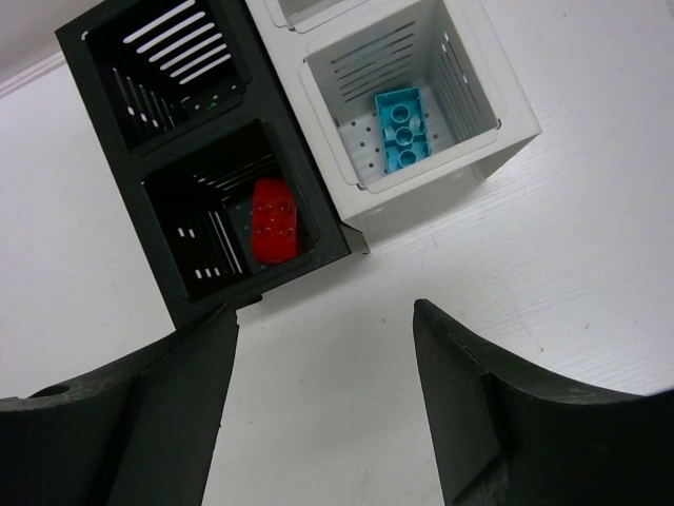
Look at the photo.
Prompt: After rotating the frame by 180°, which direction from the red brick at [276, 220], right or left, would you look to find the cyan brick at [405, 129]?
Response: left

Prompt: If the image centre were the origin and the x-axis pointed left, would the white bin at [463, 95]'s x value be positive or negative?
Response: negative

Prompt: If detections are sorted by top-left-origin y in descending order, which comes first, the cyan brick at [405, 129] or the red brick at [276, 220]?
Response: the red brick

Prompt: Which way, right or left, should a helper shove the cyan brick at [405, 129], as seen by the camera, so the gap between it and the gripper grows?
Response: right

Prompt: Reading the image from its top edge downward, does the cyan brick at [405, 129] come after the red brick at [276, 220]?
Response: no

